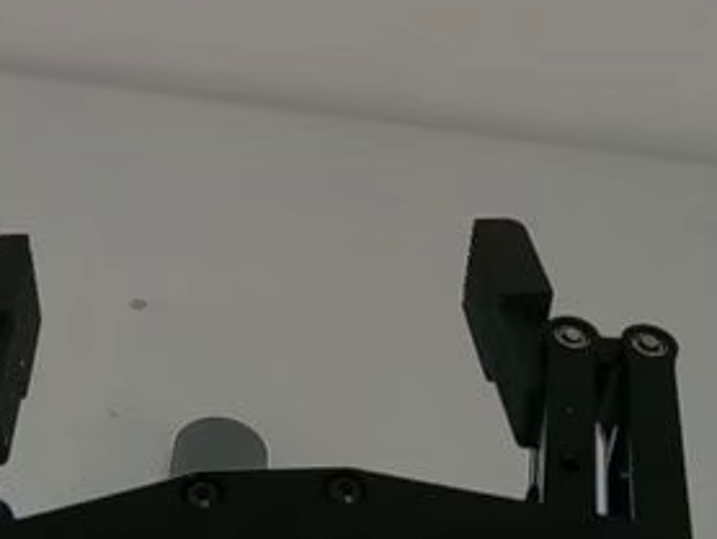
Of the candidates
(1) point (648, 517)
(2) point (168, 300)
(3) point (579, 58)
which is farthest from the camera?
(3) point (579, 58)

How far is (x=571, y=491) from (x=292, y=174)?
0.947 ft

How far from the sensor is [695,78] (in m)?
0.41

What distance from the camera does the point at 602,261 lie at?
38.4 centimetres

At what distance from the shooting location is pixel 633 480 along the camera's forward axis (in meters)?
0.14

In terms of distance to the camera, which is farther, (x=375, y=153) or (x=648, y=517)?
(x=375, y=153)

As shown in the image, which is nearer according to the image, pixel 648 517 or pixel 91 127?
pixel 648 517

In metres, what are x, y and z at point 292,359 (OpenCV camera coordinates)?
(-0.022, 0.028, 0.333)

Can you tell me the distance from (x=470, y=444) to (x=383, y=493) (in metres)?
0.20

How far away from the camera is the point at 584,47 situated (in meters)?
0.41

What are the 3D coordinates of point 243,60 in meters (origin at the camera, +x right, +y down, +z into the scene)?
(-0.051, -0.093, 0.442)

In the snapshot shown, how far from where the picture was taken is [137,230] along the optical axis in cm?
37.6

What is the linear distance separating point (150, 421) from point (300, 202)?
123 mm

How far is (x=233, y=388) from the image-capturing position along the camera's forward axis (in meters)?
0.32

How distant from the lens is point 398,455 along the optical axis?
30.7cm

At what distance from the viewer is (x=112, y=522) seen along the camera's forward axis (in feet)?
0.37

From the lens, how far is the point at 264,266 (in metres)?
0.37

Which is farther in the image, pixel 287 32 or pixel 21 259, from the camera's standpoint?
pixel 287 32

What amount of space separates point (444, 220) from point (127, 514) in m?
0.29

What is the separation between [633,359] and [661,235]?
25.5cm

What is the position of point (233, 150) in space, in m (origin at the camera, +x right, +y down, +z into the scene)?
(-0.053, -0.050, 0.421)

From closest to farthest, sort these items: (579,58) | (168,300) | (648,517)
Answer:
(648,517), (168,300), (579,58)

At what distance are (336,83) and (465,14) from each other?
2.56 inches
